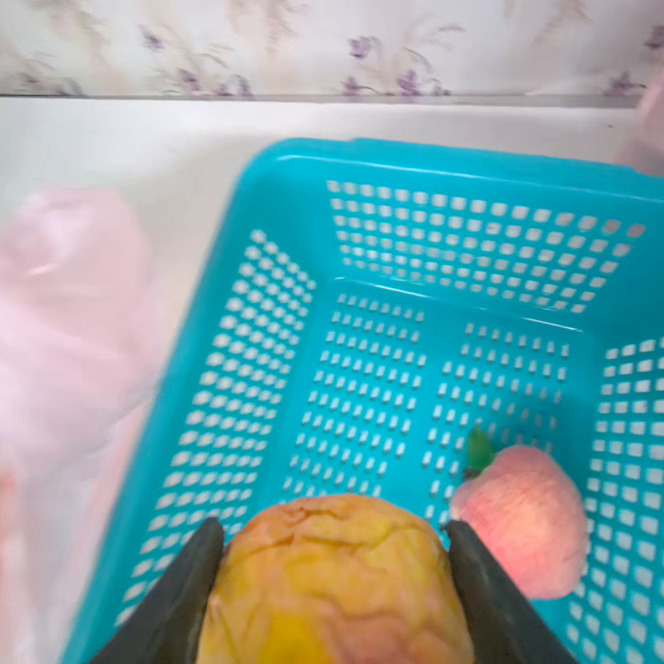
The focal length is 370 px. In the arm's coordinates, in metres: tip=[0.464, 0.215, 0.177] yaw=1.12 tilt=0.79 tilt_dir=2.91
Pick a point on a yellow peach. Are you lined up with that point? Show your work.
Yellow peach: pixel (338, 574)
Going straight down, the gripper lands at: (335, 542)
Gap right in the picture: about 0.005 m
Gap up in the picture: about 0.000 m
Picture right, in the arm's axes = (cos(yaw), sin(yaw)) = (cos(1.12), sin(1.12)) = (0.436, 0.900)
Picture up, in the arm's axes = (-sin(yaw), cos(yaw)) = (-0.900, 0.436)
Move = gap right * picture right + gap up * picture up = 0.005 * (0.436, 0.900) + 0.000 * (-0.900, 0.436) = (0.002, 0.005) m
Target = tip + move = (0.464, 0.215) + (0.002, 0.005) = (0.466, 0.220) m
Distance to move = sqrt(0.002^2 + 0.005^2) = 0.005 m
Lined up (within 0.02 m)? 0.005 < 0.02, so yes
